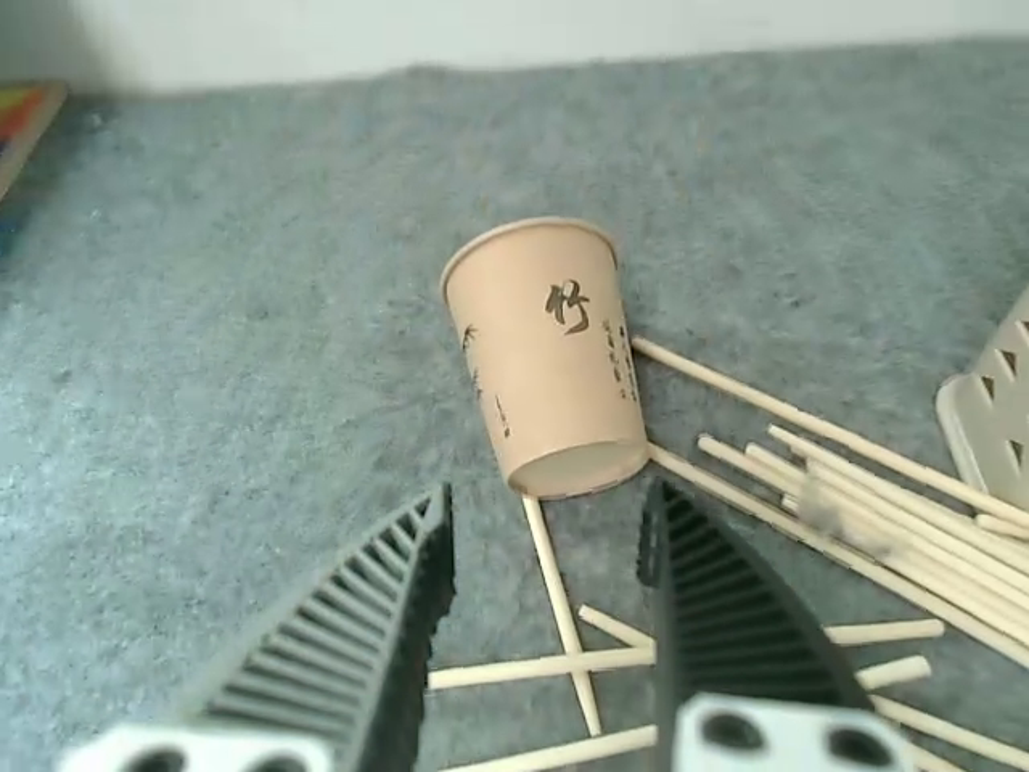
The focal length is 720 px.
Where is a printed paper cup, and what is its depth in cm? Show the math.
Pixel: (547, 359)
Edge pixels: (521, 220), (567, 496)
Apparent size = sqrt((567 - 521)^2 + (496 - 220)^2) = 280 px
True size ≈ 10.4 cm
Depth = focal length * true size / apparent size = 720 * 10.4 / 280 = 26.7 cm
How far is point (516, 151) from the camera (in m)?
0.399
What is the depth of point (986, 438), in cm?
26.4
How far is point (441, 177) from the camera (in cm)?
39.2
